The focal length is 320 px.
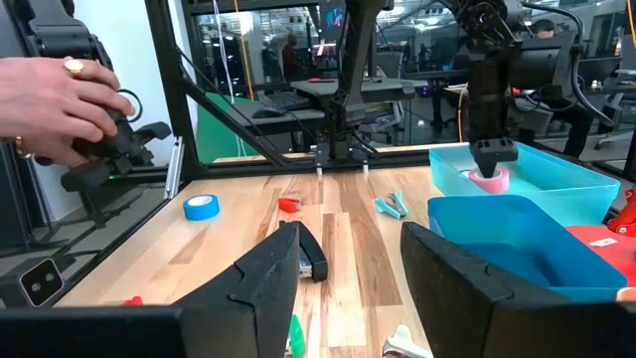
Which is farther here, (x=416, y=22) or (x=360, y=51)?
(x=416, y=22)

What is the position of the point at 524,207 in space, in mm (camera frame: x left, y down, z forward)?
(-252, 34, 405)

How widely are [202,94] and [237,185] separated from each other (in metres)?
0.211

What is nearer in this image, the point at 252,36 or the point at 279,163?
the point at 279,163

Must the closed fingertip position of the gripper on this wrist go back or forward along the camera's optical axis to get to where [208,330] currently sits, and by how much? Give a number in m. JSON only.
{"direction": "back", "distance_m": 0.068}

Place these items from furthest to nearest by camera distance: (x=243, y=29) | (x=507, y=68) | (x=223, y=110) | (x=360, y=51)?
(x=243, y=29), (x=223, y=110), (x=360, y=51), (x=507, y=68)

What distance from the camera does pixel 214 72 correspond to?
11.371ft

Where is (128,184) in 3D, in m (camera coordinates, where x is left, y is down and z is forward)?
(0.494, 0.011, 0.805)

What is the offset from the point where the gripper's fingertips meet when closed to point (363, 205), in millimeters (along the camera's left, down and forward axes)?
(-58, 27, 473)

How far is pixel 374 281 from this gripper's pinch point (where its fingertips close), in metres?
0.292

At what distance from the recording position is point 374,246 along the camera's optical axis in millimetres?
452

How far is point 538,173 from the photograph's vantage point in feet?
1.928

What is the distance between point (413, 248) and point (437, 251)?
12mm

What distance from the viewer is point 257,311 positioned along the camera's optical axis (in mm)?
61

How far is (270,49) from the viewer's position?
3423 mm

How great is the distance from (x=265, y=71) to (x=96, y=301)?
11.095 feet

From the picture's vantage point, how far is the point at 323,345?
298mm

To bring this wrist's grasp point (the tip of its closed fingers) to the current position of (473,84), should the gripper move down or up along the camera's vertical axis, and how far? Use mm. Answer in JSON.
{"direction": "up", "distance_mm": 160}

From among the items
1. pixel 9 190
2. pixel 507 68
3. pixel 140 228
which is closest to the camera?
pixel 507 68

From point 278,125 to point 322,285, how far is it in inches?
30.16

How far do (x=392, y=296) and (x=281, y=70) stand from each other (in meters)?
3.424

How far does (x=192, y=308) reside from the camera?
3.7 cm

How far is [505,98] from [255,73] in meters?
3.328

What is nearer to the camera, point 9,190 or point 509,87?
point 509,87

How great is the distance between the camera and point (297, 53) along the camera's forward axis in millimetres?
3432

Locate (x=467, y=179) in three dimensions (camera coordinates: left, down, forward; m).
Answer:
(-0.217, -0.001, 0.490)

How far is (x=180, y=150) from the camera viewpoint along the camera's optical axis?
716 mm
